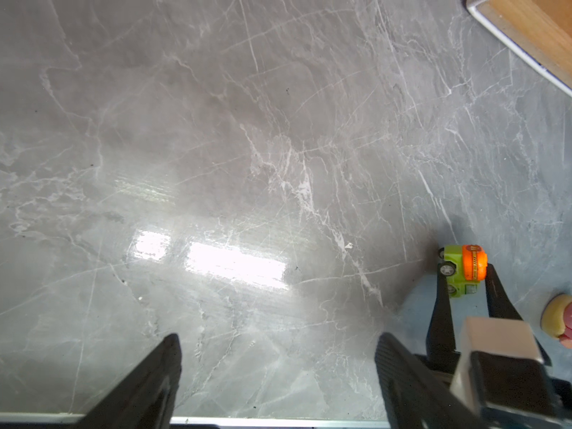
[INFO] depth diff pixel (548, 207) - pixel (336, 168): 3.4 inches
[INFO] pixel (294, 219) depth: 8.1 inches
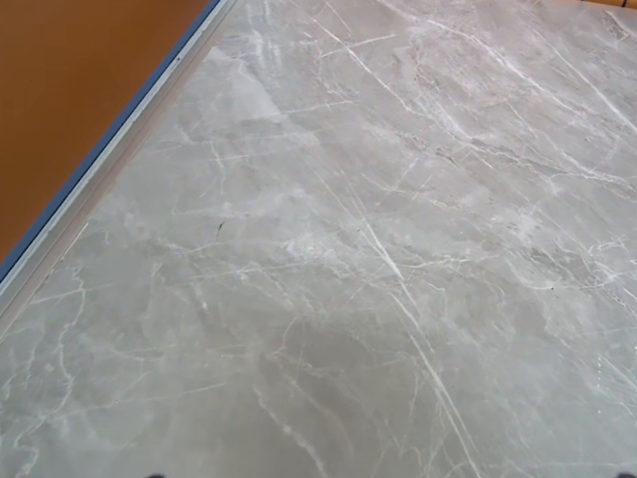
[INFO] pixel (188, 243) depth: 10.7 inches
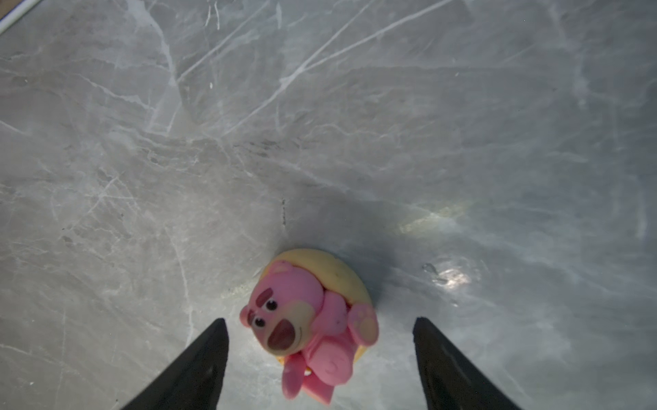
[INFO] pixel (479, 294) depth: 4.5 inches
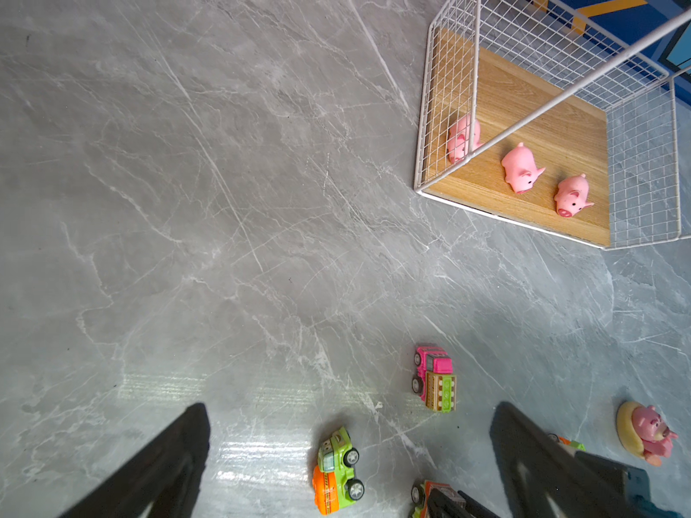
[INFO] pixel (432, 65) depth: 12.8 inches
